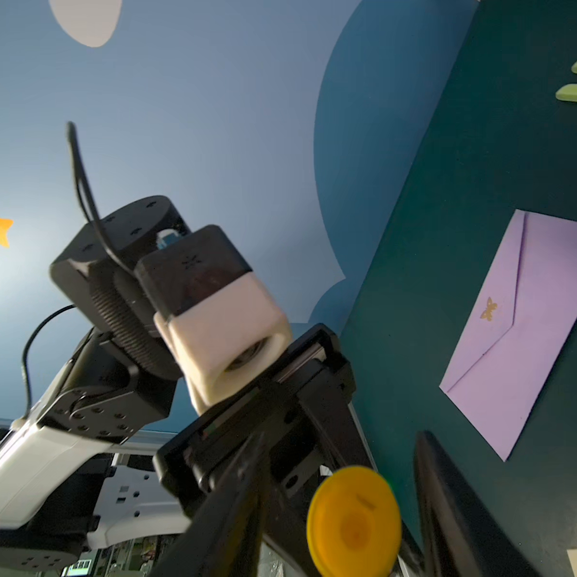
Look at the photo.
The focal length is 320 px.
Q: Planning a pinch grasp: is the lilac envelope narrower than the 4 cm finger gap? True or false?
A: false
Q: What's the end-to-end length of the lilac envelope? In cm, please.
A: Physically, the lilac envelope is about 21.9 cm in length.
